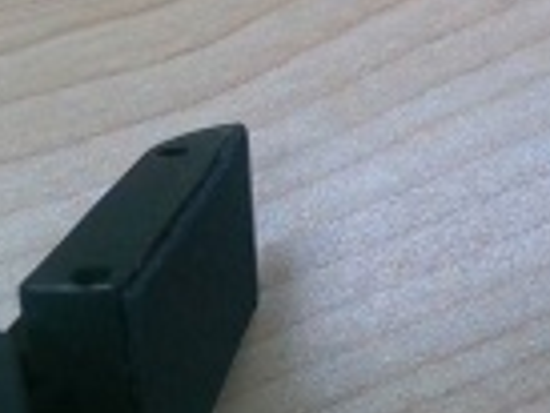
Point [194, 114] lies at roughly 126 mm from the camera.
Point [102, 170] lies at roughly 124 mm from the camera.
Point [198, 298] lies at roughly 81 mm from the camera.
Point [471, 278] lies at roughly 110 mm from the camera.
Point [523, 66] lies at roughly 121 mm from the camera.
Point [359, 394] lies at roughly 106 mm from the camera.
